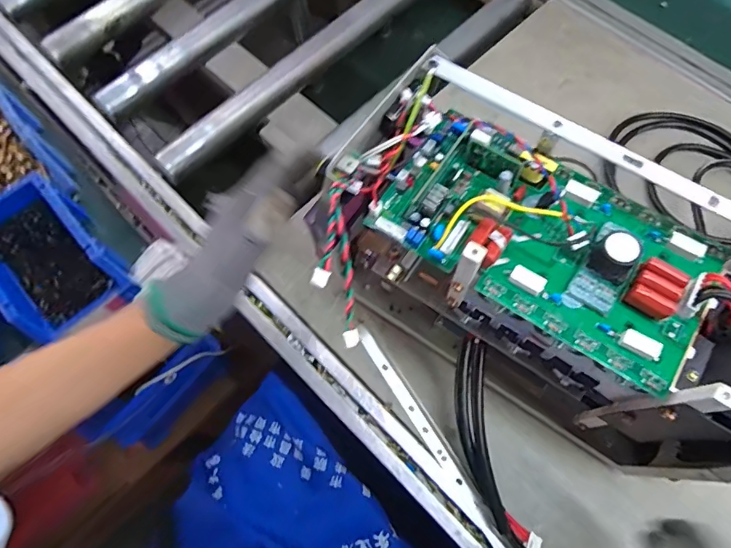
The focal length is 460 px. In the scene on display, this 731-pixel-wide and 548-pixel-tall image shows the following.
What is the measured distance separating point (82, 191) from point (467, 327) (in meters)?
0.49

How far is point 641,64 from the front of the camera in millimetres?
607

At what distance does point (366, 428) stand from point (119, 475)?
56.9 centimetres

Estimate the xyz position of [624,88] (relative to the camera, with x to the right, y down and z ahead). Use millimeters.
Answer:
(345, -246, 597)

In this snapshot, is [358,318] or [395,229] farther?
[358,318]

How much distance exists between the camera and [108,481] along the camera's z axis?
2.615 ft

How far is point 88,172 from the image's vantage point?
0.58 meters

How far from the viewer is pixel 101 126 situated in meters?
0.65

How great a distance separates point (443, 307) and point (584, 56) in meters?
0.47

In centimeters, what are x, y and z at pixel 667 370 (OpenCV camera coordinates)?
(19.2, 6.2, 28.4)

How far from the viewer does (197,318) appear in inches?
13.22

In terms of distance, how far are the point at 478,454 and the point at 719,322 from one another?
0.22 metres

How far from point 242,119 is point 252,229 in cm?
43.5

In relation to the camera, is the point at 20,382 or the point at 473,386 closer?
the point at 20,382

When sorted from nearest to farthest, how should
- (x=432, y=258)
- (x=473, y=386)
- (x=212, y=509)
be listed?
1. (x=432, y=258)
2. (x=473, y=386)
3. (x=212, y=509)

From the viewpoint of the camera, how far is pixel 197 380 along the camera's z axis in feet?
2.44

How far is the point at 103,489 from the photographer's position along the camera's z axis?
792mm

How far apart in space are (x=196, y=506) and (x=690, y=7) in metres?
0.96

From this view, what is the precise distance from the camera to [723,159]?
53.9 cm

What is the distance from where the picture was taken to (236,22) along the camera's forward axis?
74.6 centimetres

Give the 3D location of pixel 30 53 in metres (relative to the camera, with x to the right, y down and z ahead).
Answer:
(-0.508, -0.334, 0.714)

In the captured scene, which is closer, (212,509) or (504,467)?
(504,467)

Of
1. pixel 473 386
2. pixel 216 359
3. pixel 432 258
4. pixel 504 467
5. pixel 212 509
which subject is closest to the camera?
pixel 432 258
